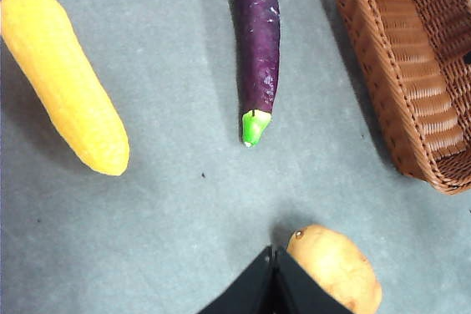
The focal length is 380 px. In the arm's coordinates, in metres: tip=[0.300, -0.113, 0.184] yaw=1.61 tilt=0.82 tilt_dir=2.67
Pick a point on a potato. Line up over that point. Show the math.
Potato: pixel (337, 270)
Where the gripper would land: (165, 288)
Error right in the picture ≈ 0.116 m
Error up in the picture ≈ 0.012 m
Picture right, in the arm's axes = (cos(yaw), sin(yaw)) = (cos(1.61), sin(1.61)) = (-0.039, 0.999)
Picture up, in the arm's axes = (-sin(yaw), cos(yaw)) = (-0.999, -0.039)
Move = error right × picture right + error up × picture up = 0.116 × (-0.039, 0.999) + 0.012 × (-0.999, -0.039) = (-0.017, 0.115) m
New position = tip + move = (0.300, -0.113) + (-0.017, 0.115) = (0.283, 0.002) m
Length of the move = √((-0.017)² + 0.115²) = 0.116 m
Lined up before moving (within 0.02 m)? 0.116 ≥ 0.02, so no
